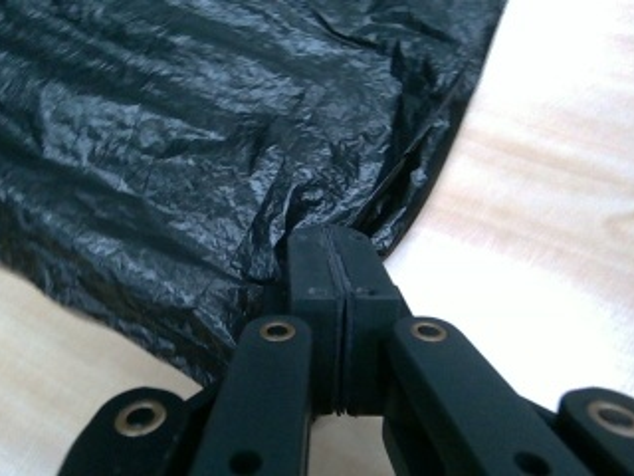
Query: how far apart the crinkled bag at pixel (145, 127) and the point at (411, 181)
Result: 72 mm
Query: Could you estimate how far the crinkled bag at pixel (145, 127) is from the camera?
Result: 115 mm
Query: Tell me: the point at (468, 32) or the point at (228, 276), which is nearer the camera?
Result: The point at (228, 276)
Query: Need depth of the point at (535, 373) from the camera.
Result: 107 mm
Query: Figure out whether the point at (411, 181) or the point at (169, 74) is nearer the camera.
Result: The point at (411, 181)
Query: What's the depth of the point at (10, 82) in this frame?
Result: 124 mm
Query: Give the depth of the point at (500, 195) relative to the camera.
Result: 122 mm
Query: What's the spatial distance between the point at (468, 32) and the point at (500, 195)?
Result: 47 mm
